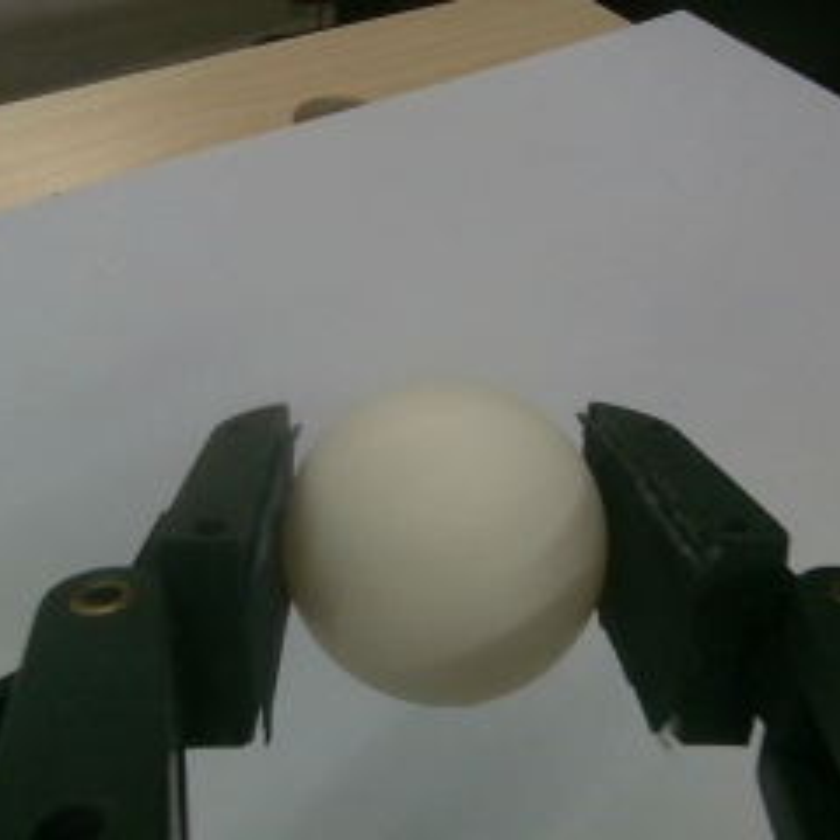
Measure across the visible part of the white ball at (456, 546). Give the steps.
True span ≈ 3.7 cm
Edges: (285, 546), (607, 546)
Span in the image = 607 - 285 = 322 px
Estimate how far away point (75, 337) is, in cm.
24.4
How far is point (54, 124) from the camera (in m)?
0.346
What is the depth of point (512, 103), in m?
0.370
